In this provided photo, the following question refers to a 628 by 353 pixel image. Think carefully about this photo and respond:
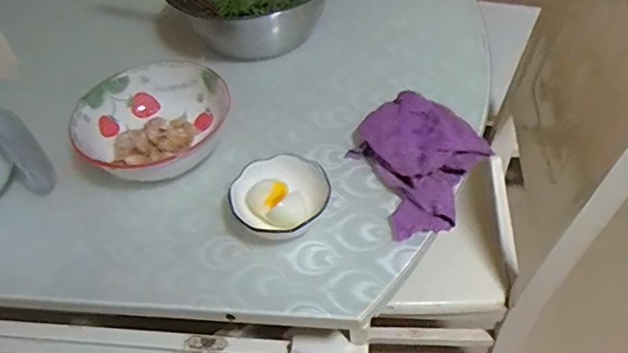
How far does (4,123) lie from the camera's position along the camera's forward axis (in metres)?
0.56

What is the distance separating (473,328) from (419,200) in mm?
511

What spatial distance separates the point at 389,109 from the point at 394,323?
0.46 m

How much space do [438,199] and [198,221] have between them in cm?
25.5

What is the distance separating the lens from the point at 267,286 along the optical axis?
0.52 meters

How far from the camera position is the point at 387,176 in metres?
0.59

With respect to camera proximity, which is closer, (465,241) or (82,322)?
(82,322)

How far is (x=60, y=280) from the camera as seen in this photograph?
1.768ft

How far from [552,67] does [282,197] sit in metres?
0.52

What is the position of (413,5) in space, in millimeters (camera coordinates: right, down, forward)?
(151, -258, 823)

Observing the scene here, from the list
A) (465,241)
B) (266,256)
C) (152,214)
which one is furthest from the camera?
(465,241)

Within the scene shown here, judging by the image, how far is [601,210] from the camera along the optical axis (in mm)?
664

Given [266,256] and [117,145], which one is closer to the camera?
[266,256]

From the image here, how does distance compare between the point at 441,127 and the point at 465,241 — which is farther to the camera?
the point at 465,241

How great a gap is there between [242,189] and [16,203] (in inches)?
10.15

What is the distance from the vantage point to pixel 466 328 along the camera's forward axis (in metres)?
0.97

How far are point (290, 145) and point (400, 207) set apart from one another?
156 millimetres

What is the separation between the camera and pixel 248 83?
74.1 centimetres

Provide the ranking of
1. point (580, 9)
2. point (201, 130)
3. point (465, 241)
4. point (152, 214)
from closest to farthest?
1. point (152, 214)
2. point (201, 130)
3. point (580, 9)
4. point (465, 241)

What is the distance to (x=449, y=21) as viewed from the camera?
779 millimetres

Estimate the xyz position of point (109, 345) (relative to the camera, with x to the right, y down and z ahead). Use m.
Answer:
(-0.232, 0.192, 0.615)

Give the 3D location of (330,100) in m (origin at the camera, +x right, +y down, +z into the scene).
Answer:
(0.021, -0.097, 0.694)

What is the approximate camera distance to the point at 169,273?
537mm
